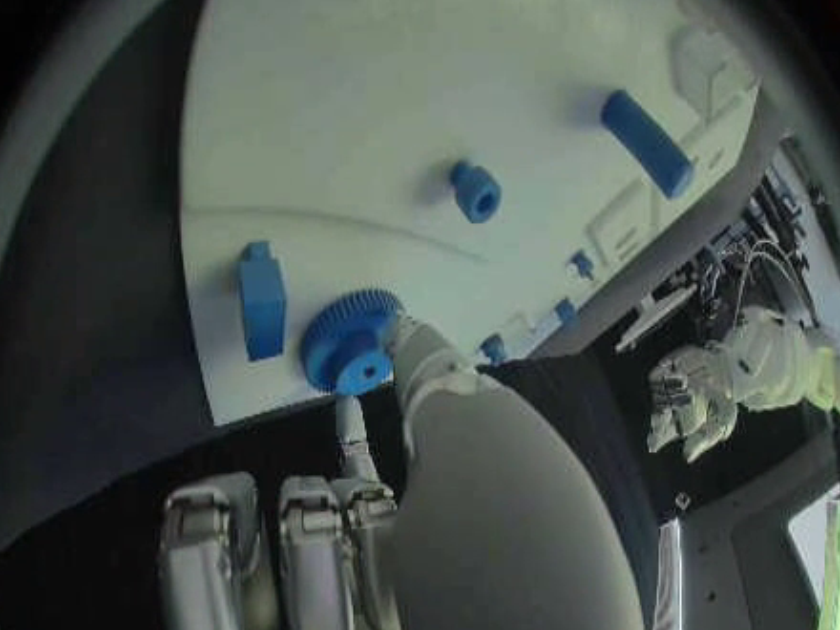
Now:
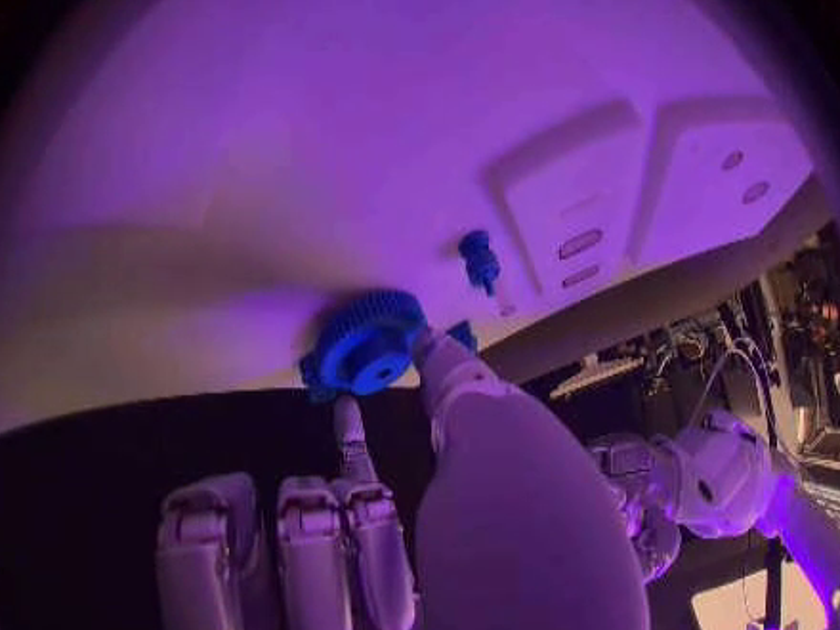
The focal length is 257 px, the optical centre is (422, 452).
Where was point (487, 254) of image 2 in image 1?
[586, 260]
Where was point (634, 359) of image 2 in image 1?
[688, 288]
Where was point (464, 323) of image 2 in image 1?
[565, 300]
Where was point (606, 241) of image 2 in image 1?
[639, 228]
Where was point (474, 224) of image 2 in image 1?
[579, 247]
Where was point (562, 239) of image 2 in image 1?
[618, 239]
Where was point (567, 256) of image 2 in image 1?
[621, 245]
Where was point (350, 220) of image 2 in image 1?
[537, 260]
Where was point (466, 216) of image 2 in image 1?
[577, 245]
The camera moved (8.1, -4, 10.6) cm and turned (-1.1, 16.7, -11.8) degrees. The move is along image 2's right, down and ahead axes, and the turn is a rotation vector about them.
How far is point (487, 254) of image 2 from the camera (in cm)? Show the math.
Same point in image 1: (586, 260)
Lens distortion: too large to triangulate
Depth by eye ≈ 9.5 cm
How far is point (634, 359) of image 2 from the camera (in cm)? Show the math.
Same point in image 1: (688, 288)
Lens distortion: too large to triangulate
Depth by eye ≈ 109.2 cm
